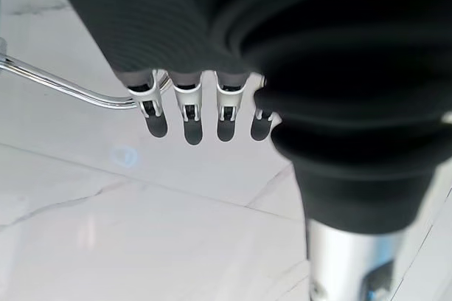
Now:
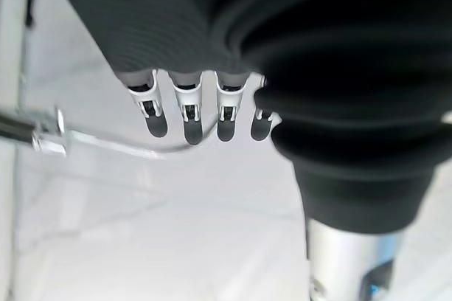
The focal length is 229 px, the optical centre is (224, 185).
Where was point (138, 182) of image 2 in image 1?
[80, 158]
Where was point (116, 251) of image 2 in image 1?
[49, 257]
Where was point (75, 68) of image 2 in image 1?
[10, 15]
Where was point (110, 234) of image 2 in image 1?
[41, 230]
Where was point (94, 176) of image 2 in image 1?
[22, 147]
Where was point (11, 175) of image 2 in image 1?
out of view
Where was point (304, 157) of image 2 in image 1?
on the gripper
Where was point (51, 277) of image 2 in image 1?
out of view
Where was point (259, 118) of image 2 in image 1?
on the gripper
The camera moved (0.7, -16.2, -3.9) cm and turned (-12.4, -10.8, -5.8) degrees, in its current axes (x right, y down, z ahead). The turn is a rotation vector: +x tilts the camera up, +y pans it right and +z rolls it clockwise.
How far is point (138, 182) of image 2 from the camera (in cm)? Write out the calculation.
Match in image 1: (80, 158)
Lens distortion: small
Corrected for the turn = (80, 158) rotated by (12.4, 10.8, 5.8) degrees = (134, 99)
Shift in y = 99 − 182 = -83 px
Pixels from centre = 99 − 185 = -86 px
Depth = (focal length × move down − pixels from centre × move ahead) ÷ shift = (229 × (-16.2) − (-86) × (-3.9)) ÷ (-83) = (-3709.8 − 335.4) ÷ (-83) = -4045.2 ÷ (-83) = 48.7 cm
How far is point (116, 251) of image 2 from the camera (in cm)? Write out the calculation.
Match in image 1: (49, 257)
Lens distortion: small
Corrected for the turn = (49, 257) rotated by (12.4, 10.8, 5.8) degrees = (111, 187)
Shift in y = 187 − 251 = -64 px
Pixels from centre = 187 − 185 = 2 px
Depth = (focal length × move down − pixels from centre × move ahead) ÷ shift = (229 × (-16.2) − 2 × (-3.9)) ÷ (-64) = (-3709.8 − (-7.8)) ÷ (-64) = -3702 ÷ (-64) = 57.8 cm
